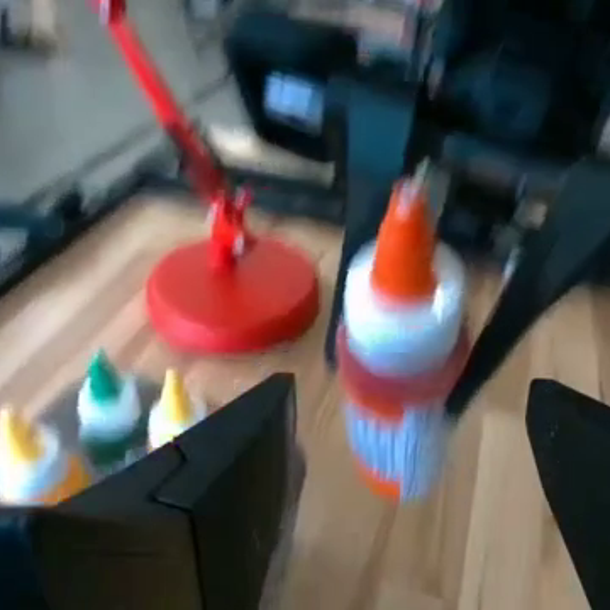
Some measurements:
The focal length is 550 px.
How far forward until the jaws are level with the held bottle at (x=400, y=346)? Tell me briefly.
To be level with the held bottle at (x=400, y=346), the gripper must still advance 1.3 centimetres.
